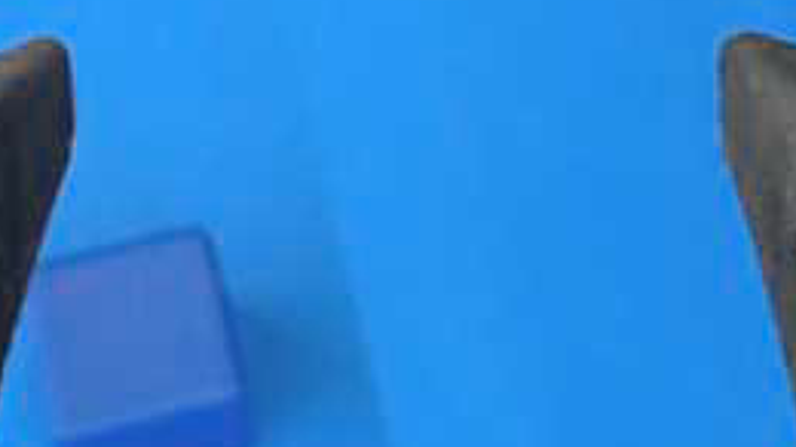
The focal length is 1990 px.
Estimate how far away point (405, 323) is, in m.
0.445
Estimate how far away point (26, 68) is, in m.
0.148
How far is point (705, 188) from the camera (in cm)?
46.6
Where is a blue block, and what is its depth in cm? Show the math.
Location: (136, 335)
Opposite edges: (46, 383), (233, 339)
Span in the image = √((233 - 46)² + (383 - 339)²) = 192 px
True span ≈ 3.8 cm
Depth = focal length · true span / span in the image = 1990 · 3.8 / 192 = 39.4 cm
